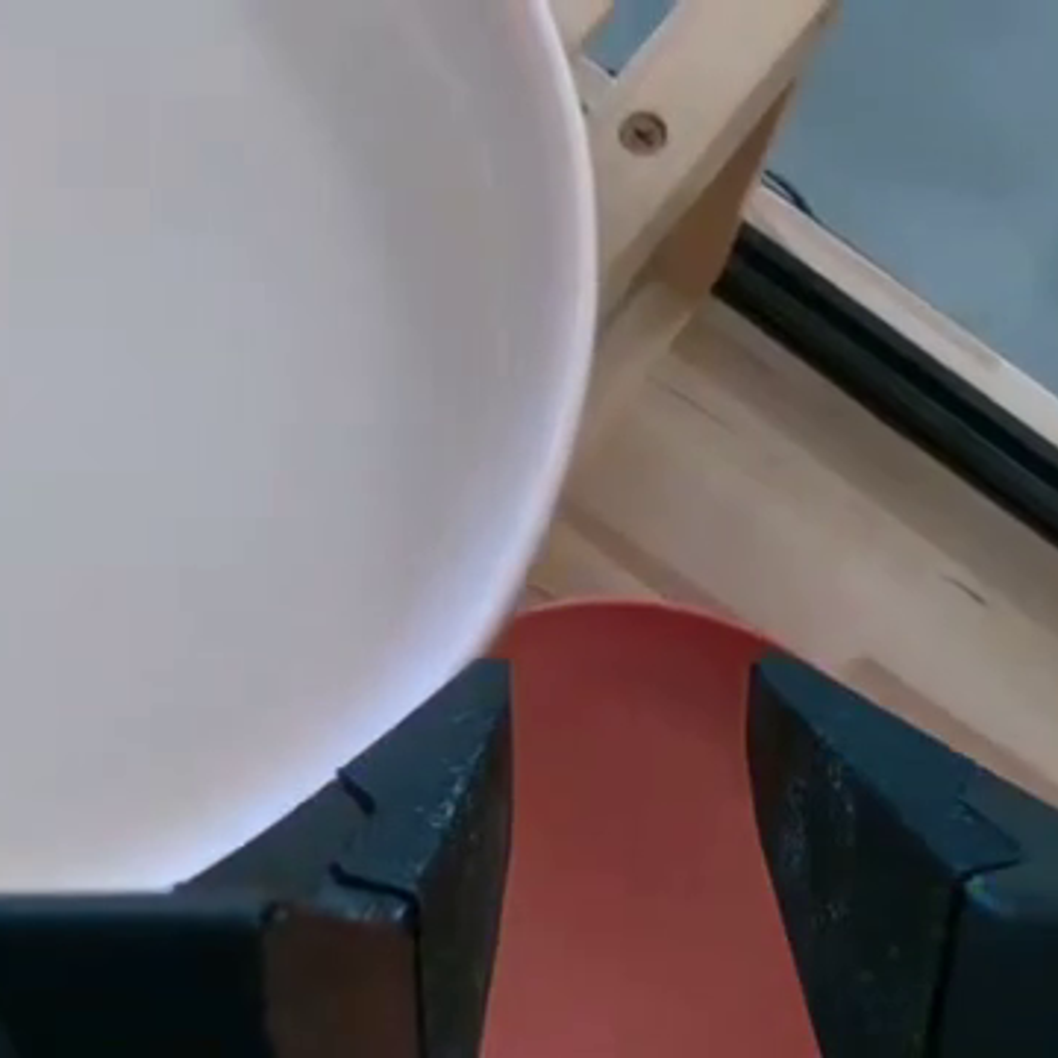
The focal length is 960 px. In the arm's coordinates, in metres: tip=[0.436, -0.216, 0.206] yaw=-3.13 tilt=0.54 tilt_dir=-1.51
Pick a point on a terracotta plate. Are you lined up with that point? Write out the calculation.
Terracotta plate: at (621, 771)
Spot straight below the gripper: (597, 701)
Error right in the image ≈ 0.008 m
Error up in the image ≈ -0.022 m
Image right, in the arm's axes = (cos(yaw), sin(yaw)) = (cos(-3.13), sin(-3.13)) = (-1.000, -0.012)
Image up, in the arm's axes = (-sin(yaw), cos(yaw)) = (0.012, -1.000)
Move = error right * image right + error up * image up = 0.008 * (-1.000, -0.012) + (-0.022) * (0.012, -1.000) = (-0.008, 0.022) m
New position = tip + move = (0.436, -0.216) + (-0.008, 0.022) = (0.428, -0.194) m
Length of the move = sqrt((-0.008)^2 + 0.022^2) = 0.023 m
Lined up (within 0.02 m)? 0.023 >= 0.02, so no
